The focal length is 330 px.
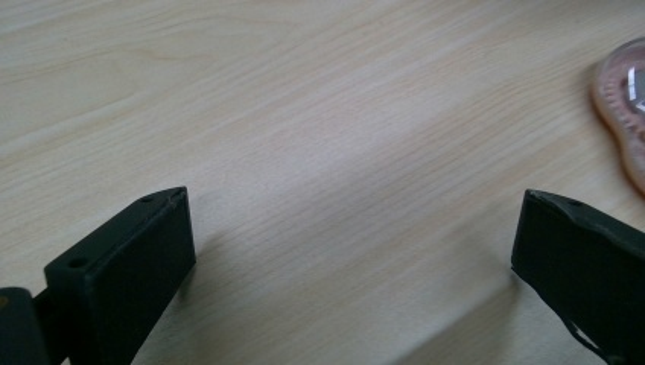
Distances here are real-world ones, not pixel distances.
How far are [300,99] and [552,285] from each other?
97 mm

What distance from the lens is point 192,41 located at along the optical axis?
14.0cm

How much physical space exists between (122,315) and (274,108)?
0.084m

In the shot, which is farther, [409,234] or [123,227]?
[409,234]

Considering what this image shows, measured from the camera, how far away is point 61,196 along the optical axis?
0.350 ft

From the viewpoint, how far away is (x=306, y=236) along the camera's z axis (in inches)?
4.00

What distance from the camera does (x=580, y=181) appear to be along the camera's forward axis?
0.364 feet

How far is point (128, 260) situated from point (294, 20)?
0.124 meters

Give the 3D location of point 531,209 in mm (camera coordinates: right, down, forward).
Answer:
(50, 6, 79)

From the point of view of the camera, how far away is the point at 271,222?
10.3cm

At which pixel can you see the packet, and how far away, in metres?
(624, 120), 0.114 metres

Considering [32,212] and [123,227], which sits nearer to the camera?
[123,227]

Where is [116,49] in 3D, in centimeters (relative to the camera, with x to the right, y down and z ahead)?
(-8.7, -5.6, 13.8)

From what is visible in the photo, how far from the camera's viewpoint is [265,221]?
0.104 m

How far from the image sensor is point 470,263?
98 millimetres

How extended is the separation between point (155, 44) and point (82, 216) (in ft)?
0.256

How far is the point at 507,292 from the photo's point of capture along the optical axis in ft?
0.310

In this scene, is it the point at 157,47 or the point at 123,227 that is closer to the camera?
the point at 123,227
